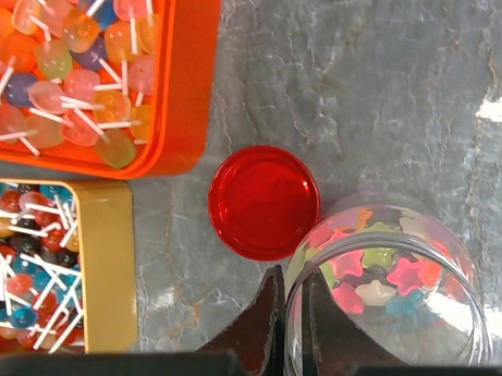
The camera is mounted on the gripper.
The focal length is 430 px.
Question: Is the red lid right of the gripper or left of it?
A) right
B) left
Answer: B)

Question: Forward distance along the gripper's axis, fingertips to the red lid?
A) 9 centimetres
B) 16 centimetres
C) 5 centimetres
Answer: A)

